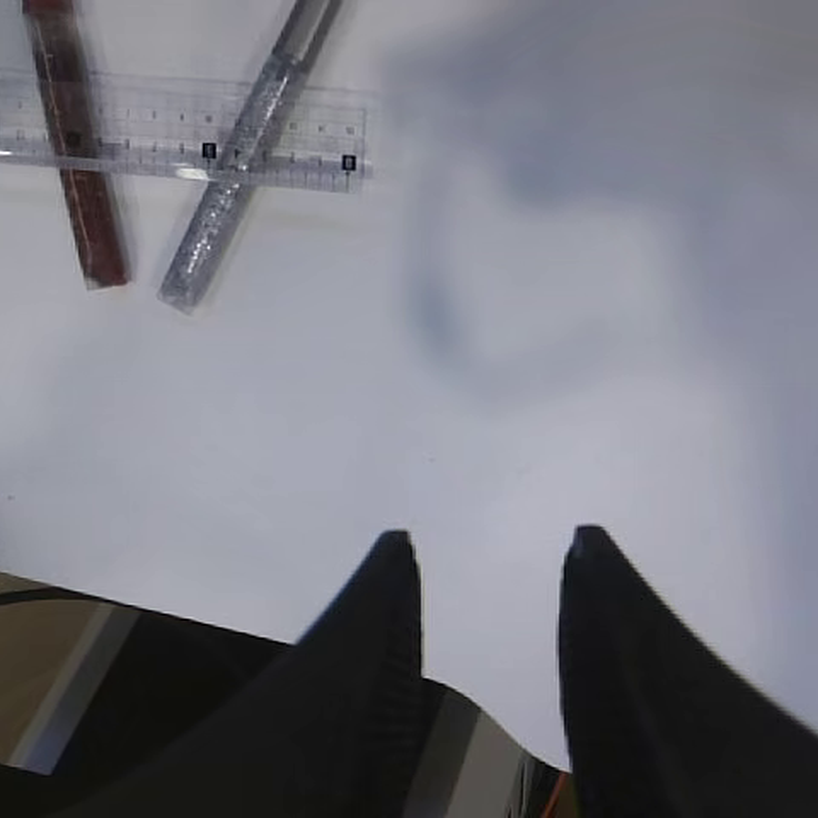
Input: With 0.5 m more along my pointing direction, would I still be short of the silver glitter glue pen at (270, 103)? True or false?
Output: False
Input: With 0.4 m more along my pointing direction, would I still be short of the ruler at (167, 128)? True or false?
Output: False
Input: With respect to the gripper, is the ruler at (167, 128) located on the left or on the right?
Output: Left
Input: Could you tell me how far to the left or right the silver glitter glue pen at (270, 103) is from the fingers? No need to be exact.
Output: Left: 0.07 m
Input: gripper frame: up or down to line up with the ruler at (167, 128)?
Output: Up
